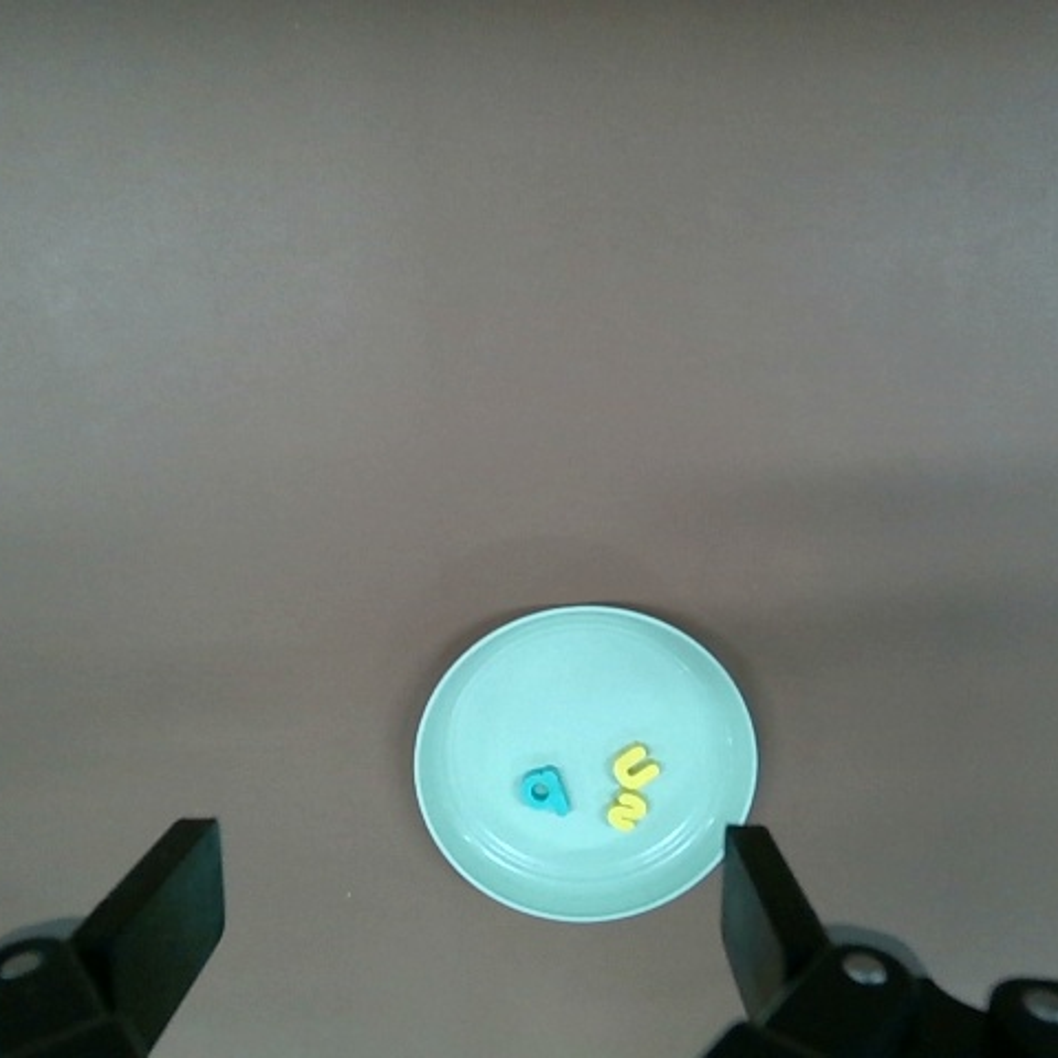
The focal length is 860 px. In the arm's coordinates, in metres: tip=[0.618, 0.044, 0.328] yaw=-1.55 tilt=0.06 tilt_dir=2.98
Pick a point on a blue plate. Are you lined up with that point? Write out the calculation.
Blue plate: at (571, 684)
Spot straight below the gripper: (517, 538)
Gap right in the picture ≈ 0.030 m
Gap up in the picture ≈ -0.088 m
Picture right, in the arm's axes = (cos(yaw), sin(yaw)) = (cos(-1.55), sin(-1.55)) = (0.021, -1.000)
Picture up, in the arm's axes = (-sin(yaw), cos(yaw)) = (1.000, 0.021)
Move = gap right × picture right + gap up × picture up = 0.030 × (0.021, -1.000) + (-0.088) × (1.000, 0.021) = (-0.087, -0.032) m
New position = tip + move = (0.618, 0.044) + (-0.087, -0.032) = (0.531, 0.012) m
Length of the move = √((-0.087)² + (-0.032)²) = 0.093 m
Lined up (within 0.02 m)? 0.093 ≥ 0.02, so no
